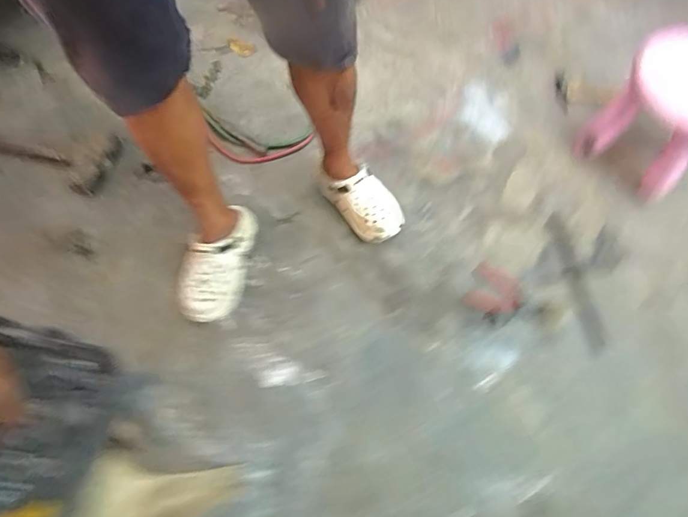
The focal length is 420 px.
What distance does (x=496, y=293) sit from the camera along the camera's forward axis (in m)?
0.995

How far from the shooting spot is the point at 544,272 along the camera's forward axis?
1036 mm

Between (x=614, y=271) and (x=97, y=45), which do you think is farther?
(x=614, y=271)

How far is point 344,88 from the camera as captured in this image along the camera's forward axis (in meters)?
0.782

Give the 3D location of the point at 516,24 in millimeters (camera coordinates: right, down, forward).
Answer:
(574, -774, 1345)

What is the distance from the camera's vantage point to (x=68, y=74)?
1243 mm

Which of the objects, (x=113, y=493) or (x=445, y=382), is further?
(x=445, y=382)

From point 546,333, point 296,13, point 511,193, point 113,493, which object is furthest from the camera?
point 511,193

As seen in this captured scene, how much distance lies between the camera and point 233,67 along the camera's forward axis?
1.267m

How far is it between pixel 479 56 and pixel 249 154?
0.782m

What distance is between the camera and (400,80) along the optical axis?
1.240 meters

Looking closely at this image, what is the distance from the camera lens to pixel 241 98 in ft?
4.038

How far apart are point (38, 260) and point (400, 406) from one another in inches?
36.29

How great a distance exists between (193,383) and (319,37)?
726 mm

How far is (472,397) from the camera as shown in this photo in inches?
36.23

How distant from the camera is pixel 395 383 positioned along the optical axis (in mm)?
935

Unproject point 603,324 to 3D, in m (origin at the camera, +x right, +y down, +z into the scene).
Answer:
(0.620, 0.158, 0.962)

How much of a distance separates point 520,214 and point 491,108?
35.4 centimetres

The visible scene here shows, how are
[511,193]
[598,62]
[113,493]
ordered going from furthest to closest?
[598,62]
[511,193]
[113,493]

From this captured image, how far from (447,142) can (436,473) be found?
83.7 centimetres

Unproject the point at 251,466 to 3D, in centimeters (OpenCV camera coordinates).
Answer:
(-18.6, 42.4, 87.2)

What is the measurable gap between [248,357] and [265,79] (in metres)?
0.803
